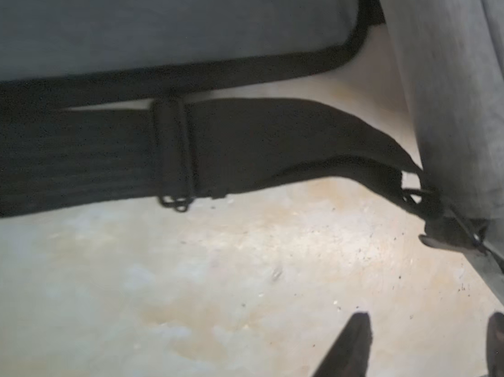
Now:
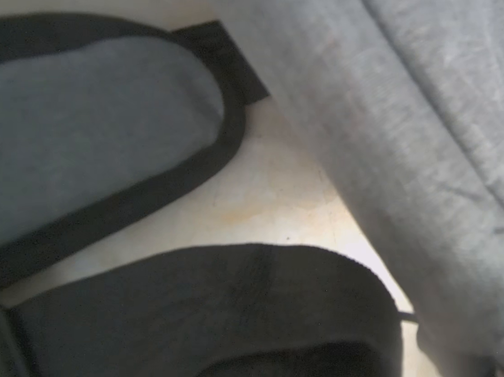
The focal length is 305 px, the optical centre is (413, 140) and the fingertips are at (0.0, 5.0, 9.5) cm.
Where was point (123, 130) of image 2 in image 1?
[295, 11]
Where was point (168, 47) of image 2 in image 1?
out of view
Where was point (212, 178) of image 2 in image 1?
[336, 68]
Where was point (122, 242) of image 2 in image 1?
[274, 88]
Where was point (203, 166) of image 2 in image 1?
[332, 57]
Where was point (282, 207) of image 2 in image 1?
[371, 102]
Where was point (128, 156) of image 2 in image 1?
[293, 31]
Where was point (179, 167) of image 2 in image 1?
[318, 52]
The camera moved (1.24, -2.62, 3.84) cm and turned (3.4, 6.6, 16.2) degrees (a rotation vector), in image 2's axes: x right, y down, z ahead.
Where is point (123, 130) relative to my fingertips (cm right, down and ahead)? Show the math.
Same point in image 1: (295, 11)
Lens distortion: small
Corrected for the turn = (295, 11) rotated by (-3.4, -6.6, -16.2) degrees = (225, 69)
Disparity in x = 225 − 123 = 102 px
Pixels from centre = 225 − 413 = -188 px
Depth = (focal length × move right − pixels from centre × move ahead) ÷ disparity = (305 × 1.24 − (-188) × 3.84) ÷ 102 = (378.2 − (-721.92)) ÷ 102 = 1100.12 ÷ 102 = 10.8 cm
Right of the camera = (x − centre x) × depth ÷ focal length = (123 − 413) × 10.8 ÷ 305 = -10.3 cm
Down from the camera = (y − centre y) × depth ÷ focal length = (130 − 140) × 10.8 ÷ 305 = -0.4 cm
From the fingertips = (right, down, depth) − fingertips = (-10.3, -0.4, 10.8) − (0.0, 5.0, 9.5) = (-10.3, -5.4, 1.3) cm
Is that point where the fingertips would close? no
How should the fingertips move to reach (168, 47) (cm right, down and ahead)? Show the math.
Same point in image 1: out of view, so can't triangulate
Depth by eye ≈ 11.1 cm
Right of the camera ≈ -9.0 cm
Down from the camera ≈ -3.2 cm
From the fingertips = (right, down, depth) − fingertips = (-9.0, -3.2, 11.1) − (0.0, 5.0, 9.5) = (-9.0, -8.2, 1.6) cm
Is that point where the fingertips would close? no
